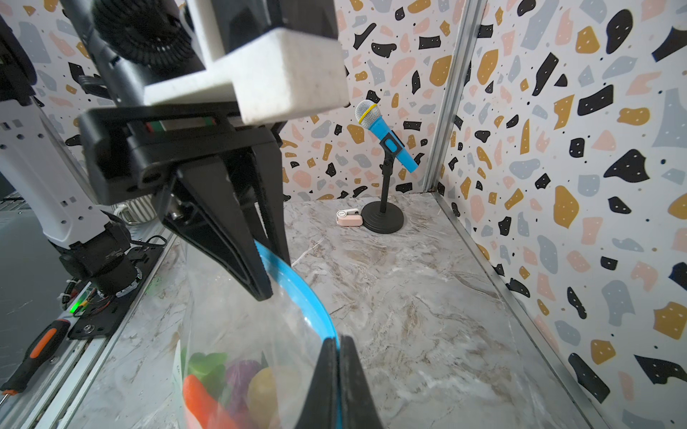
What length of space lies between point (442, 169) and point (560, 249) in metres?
0.392

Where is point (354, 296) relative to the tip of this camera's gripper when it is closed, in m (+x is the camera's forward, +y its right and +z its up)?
(0.377, 0.032, -0.105)

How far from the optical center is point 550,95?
399mm

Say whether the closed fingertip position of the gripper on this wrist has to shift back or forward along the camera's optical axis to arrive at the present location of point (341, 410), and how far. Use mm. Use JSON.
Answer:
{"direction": "back", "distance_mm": 23}

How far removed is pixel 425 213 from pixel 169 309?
0.618 meters

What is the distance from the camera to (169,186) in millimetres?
118

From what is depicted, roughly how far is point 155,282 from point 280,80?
1.922ft

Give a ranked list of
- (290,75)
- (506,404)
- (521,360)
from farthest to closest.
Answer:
(521,360)
(506,404)
(290,75)

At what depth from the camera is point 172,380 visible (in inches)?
14.30

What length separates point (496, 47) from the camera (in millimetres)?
503

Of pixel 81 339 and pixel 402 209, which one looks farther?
pixel 402 209

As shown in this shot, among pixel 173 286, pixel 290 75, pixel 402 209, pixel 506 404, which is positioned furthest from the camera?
pixel 402 209

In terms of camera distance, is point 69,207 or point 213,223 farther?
point 69,207

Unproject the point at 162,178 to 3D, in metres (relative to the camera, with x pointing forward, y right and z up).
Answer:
(0.115, -0.084, 0.015)

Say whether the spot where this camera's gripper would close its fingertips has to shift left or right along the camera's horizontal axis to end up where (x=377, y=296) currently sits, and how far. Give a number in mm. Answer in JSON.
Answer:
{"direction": "right", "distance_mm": 77}

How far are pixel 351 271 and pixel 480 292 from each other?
260 mm

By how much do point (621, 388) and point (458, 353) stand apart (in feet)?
0.656

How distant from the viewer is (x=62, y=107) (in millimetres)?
574

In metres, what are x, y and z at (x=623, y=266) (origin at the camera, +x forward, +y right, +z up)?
(0.319, 0.377, -0.067)

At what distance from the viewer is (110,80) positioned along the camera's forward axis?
0.127 metres

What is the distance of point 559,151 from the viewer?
0.390 meters

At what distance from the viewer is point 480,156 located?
0.574 m

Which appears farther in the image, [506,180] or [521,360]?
[506,180]

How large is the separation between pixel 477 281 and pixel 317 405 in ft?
1.746

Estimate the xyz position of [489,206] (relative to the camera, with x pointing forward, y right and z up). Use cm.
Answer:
(55.4, 34.7, 1.2)

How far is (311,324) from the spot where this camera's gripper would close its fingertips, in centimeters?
2.0

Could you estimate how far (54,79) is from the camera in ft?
1.781
